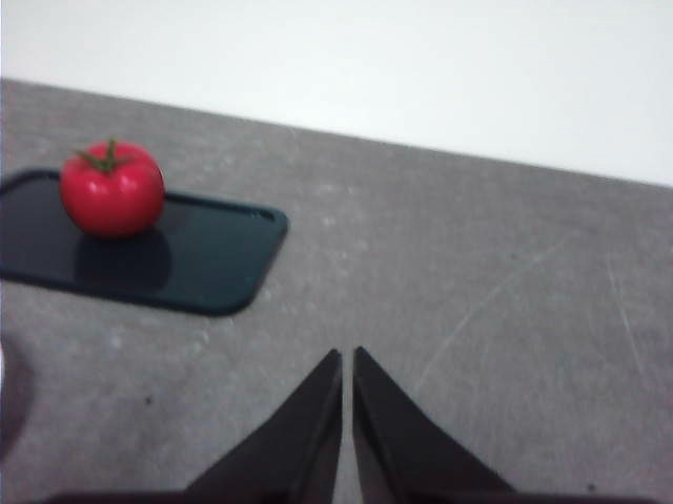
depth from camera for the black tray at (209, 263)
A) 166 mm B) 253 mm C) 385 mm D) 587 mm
C
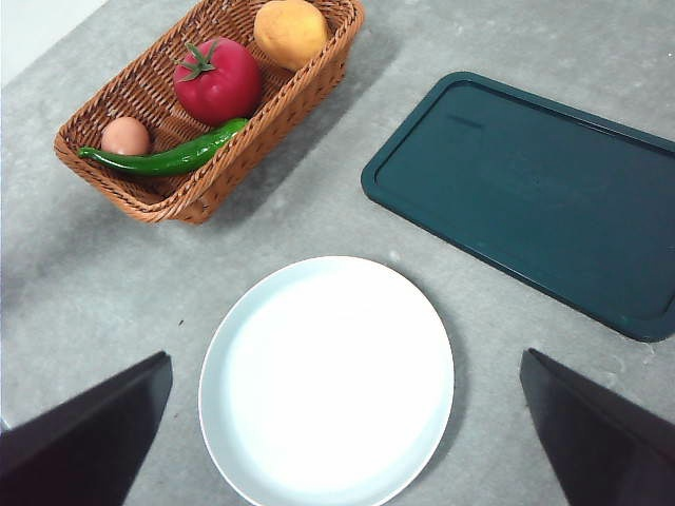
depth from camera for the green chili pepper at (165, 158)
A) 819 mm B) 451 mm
B
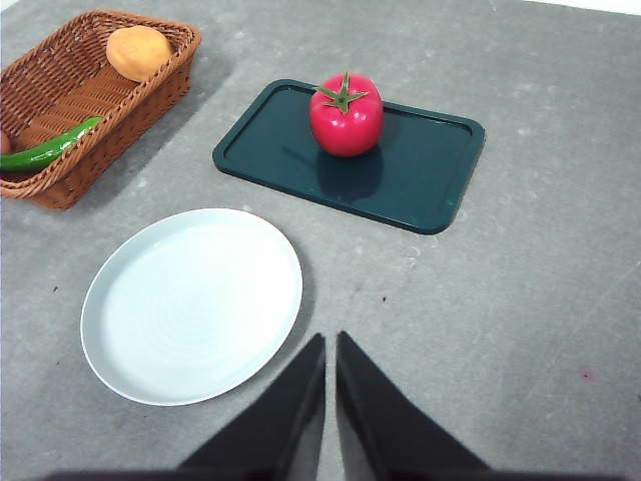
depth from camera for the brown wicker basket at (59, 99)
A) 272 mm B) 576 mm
B
